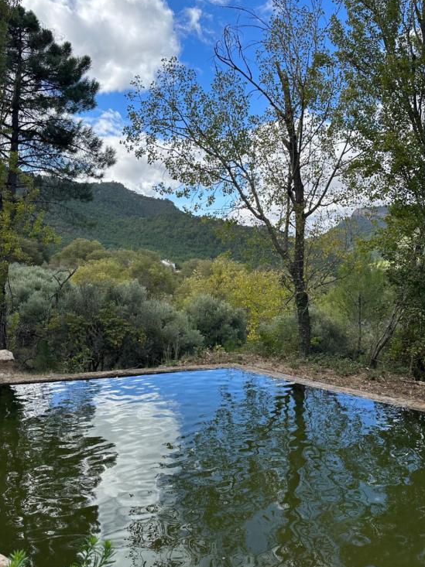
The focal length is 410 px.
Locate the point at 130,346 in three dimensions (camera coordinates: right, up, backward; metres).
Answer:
(-2.18, -1.67, -10.94)

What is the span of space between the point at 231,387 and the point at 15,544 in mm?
4671

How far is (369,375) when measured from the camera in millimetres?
7568

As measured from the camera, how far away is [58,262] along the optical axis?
34802 mm

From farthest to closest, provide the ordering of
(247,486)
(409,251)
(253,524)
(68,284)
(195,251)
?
(195,251) > (68,284) > (409,251) > (247,486) > (253,524)

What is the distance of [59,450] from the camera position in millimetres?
4196

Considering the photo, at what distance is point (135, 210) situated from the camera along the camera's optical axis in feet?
189

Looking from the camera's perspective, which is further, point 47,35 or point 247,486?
point 47,35

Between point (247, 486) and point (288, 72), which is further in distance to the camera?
point (288, 72)

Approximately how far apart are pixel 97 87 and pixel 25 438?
388 inches

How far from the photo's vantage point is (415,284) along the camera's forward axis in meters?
7.37

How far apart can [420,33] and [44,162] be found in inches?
359

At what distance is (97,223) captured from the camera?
12.0 metres

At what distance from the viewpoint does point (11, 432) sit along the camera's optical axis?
4711 mm

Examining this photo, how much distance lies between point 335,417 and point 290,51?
7562mm

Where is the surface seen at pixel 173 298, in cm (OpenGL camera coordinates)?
(-255, -92, -2650)

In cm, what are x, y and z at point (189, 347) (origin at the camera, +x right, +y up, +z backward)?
(-67, -182, -1187)

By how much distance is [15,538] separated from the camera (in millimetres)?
2676

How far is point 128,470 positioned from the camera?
3.75m

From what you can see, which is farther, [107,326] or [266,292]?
[266,292]

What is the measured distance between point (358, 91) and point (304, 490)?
7.38 meters

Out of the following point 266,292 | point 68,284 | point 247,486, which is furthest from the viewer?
point 266,292

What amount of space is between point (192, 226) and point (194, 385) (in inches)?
1535
